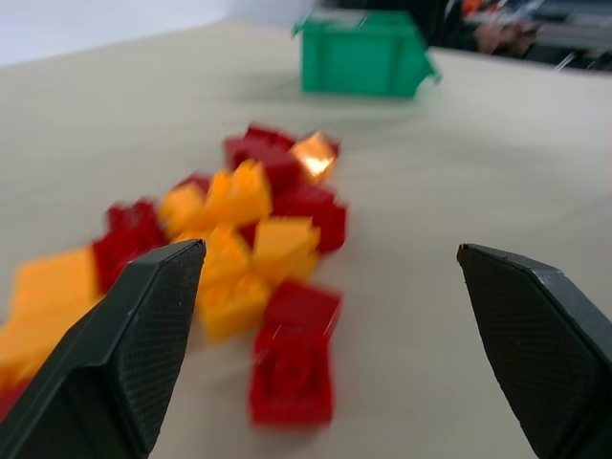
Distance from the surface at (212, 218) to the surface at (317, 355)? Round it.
That's roughly 4 inches.
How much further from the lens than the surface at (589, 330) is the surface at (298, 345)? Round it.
Approximately 3 inches.
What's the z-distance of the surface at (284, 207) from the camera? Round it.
Roughly 9 inches.
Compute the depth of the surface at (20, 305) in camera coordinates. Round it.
About 6 inches from the camera.
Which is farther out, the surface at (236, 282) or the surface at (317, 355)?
The surface at (236, 282) lies farther out.
